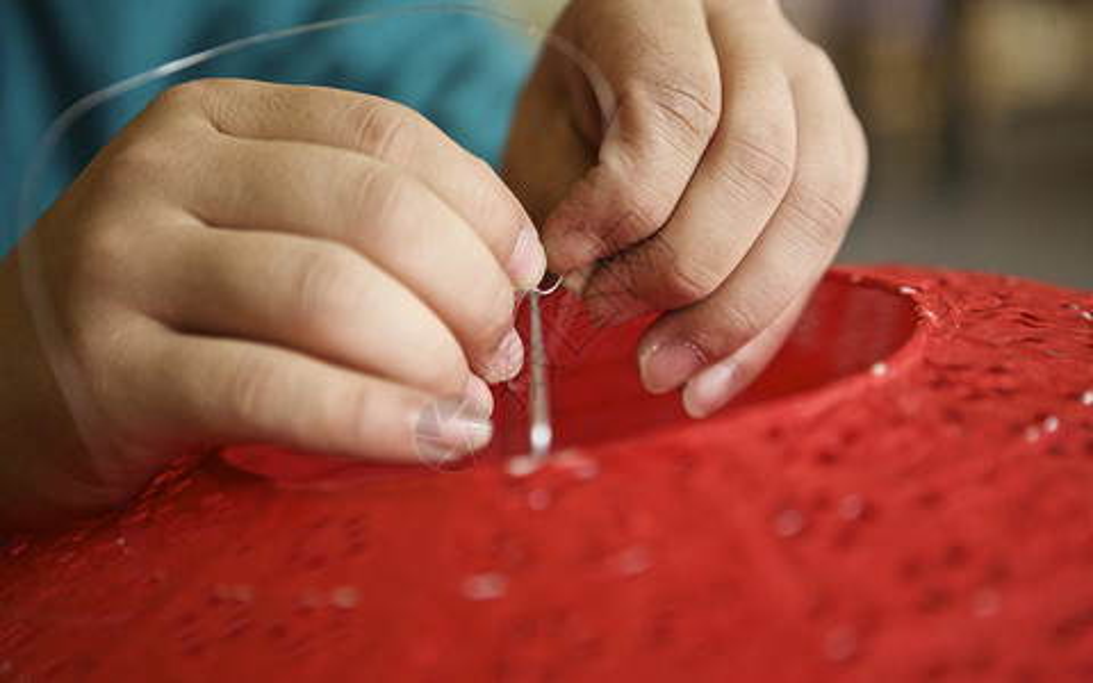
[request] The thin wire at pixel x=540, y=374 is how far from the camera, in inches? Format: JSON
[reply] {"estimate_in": 10.0}
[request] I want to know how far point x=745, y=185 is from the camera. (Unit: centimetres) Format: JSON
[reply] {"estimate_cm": 26.9}
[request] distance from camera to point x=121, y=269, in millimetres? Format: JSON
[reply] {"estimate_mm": 221}
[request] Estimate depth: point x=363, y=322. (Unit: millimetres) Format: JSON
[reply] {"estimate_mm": 206}
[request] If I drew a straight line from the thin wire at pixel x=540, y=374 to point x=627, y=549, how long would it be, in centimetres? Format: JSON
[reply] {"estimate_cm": 7.0}
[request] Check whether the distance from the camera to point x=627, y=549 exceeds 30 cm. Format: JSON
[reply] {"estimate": false}
